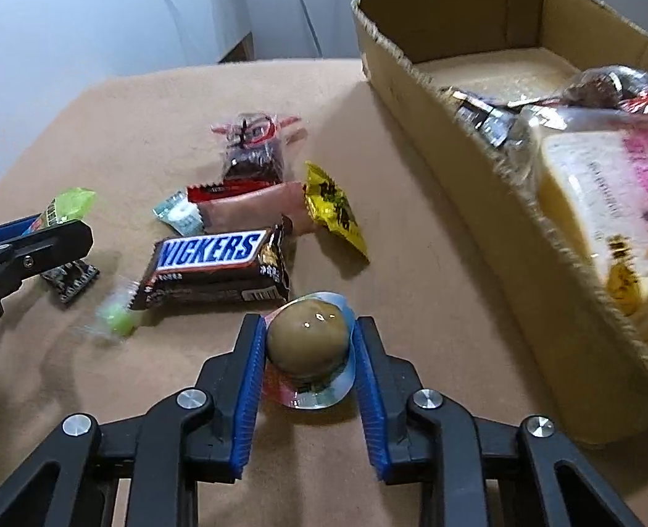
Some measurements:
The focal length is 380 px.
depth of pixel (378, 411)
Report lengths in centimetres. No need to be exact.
8
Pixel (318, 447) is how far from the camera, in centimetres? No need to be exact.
12
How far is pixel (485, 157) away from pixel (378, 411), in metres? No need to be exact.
0.08
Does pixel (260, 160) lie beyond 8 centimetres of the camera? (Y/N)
Y
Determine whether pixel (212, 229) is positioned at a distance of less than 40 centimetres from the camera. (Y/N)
Y
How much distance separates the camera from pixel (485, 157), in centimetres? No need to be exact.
10
